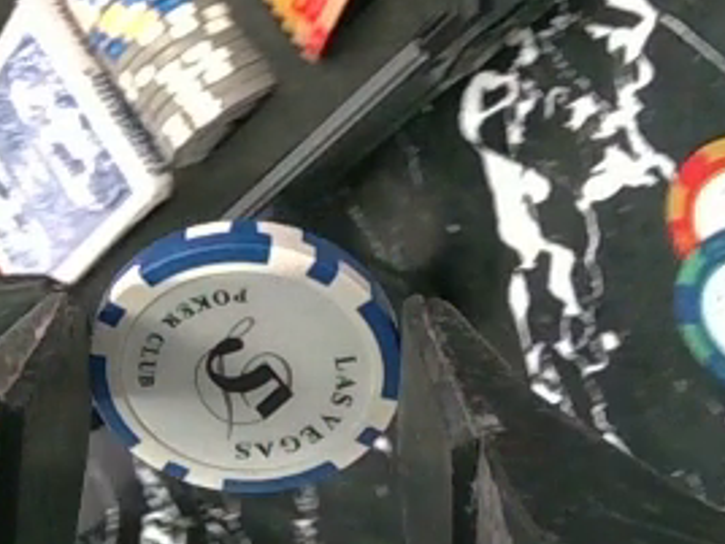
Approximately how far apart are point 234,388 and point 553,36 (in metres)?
0.159

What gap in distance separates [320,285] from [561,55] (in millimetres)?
155

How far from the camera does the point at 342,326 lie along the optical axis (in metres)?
0.145

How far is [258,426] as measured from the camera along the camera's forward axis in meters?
0.152

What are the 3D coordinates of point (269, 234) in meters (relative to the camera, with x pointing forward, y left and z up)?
(0.141, 0.011, 0.005)

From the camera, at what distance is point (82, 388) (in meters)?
0.121

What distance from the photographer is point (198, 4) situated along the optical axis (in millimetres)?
267

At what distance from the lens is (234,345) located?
14.6 centimetres

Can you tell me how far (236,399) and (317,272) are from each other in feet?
0.069

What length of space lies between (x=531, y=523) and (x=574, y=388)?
242mm

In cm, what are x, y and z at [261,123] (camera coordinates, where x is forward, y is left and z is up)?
(27.8, 2.5, 3.6)

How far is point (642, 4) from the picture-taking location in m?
0.260

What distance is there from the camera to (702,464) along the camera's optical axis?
297mm

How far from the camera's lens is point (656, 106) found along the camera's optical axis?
26.7 centimetres

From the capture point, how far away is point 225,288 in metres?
0.141

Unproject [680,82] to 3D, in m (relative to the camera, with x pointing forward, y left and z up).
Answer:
(0.261, -0.070, 0.042)
